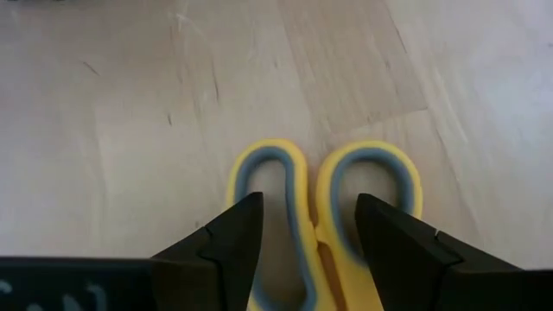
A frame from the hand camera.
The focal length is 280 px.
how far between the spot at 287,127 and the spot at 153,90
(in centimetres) 6.0 cm
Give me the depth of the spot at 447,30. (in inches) 4.4 in
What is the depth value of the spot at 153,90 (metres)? 0.119 m
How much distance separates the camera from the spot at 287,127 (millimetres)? 111 mm
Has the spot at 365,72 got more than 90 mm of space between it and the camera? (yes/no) yes
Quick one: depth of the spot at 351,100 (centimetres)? 11.0 cm
